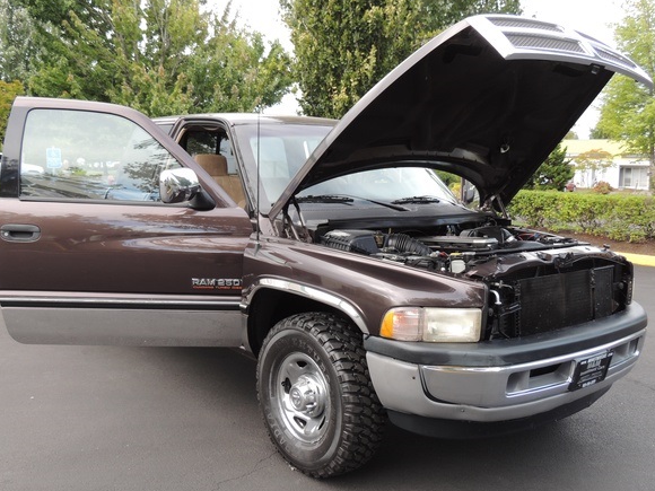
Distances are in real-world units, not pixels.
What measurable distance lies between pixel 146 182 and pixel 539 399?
258cm

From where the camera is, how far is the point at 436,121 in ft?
11.6

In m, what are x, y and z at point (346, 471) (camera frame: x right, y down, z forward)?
(0.09, 1.10, 2.73)

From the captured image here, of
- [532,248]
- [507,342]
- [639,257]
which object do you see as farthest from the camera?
[639,257]

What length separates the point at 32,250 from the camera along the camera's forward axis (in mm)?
3300

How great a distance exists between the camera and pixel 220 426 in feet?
11.4

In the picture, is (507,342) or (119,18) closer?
(507,342)

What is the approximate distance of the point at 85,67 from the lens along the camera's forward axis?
14699 millimetres

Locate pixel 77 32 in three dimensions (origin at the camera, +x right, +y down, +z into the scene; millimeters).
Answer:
(-6717, -5732, 14784)

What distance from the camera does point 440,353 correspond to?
2.35 m

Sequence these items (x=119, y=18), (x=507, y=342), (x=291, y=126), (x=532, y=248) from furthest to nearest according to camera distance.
(x=119, y=18), (x=291, y=126), (x=532, y=248), (x=507, y=342)

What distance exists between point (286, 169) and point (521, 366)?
6.46 feet

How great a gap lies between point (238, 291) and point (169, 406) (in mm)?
1038

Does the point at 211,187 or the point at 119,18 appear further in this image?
the point at 119,18

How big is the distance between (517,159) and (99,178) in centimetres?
293

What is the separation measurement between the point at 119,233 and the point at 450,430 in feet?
7.11

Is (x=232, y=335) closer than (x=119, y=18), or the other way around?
(x=232, y=335)

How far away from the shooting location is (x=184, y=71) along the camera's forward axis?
47.3 feet

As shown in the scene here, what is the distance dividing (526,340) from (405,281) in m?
0.61

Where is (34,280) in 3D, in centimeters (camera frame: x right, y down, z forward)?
(-176, 21, 333)

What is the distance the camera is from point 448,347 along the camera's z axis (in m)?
2.39

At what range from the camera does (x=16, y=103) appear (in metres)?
3.50

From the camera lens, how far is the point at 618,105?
20.4m
